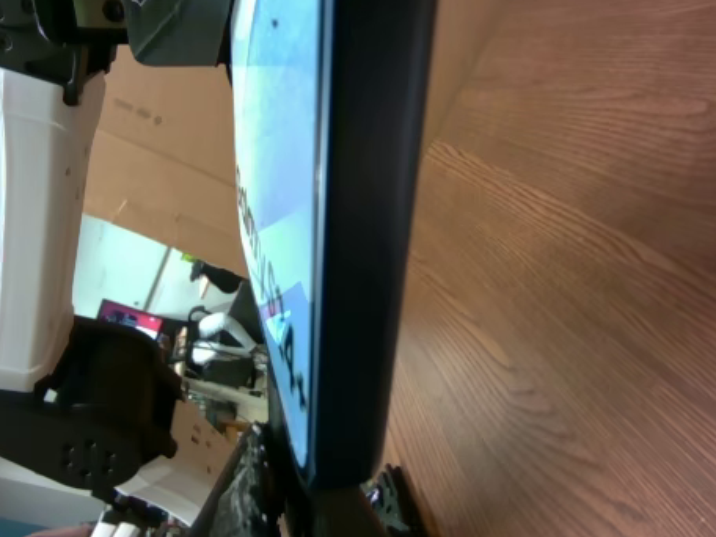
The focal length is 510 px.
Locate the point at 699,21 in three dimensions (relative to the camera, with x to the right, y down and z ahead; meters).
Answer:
(0.312, -0.228, 0.500)

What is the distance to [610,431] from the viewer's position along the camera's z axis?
1.393 ft

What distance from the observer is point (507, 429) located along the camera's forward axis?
51.9cm

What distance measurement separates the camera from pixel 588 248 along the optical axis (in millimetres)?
516

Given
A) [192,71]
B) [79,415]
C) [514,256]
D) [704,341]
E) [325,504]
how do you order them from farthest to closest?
[192,71] > [514,256] > [704,341] > [79,415] > [325,504]

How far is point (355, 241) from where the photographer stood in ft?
0.14

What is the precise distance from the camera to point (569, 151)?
1.944 ft

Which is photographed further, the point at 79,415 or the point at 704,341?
the point at 704,341

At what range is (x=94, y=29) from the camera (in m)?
0.14

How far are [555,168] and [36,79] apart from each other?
21.23 inches

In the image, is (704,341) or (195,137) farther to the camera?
(195,137)

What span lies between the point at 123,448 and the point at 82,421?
0.096ft

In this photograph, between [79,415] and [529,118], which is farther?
[529,118]

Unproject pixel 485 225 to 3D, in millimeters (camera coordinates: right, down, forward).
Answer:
(163, -56, 682)

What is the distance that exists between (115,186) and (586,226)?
0.75 metres

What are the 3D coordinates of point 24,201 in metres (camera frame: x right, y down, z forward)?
(-0.160, -0.032, 0.228)

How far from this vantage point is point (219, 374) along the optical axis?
3.58 meters

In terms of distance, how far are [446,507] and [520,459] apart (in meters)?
0.11

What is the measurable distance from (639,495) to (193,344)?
354.0 cm

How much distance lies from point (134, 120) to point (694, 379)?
83.3 centimetres

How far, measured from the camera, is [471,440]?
558 millimetres

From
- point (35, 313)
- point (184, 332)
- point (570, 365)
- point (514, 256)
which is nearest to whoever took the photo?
point (35, 313)

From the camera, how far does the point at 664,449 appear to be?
0.38 meters
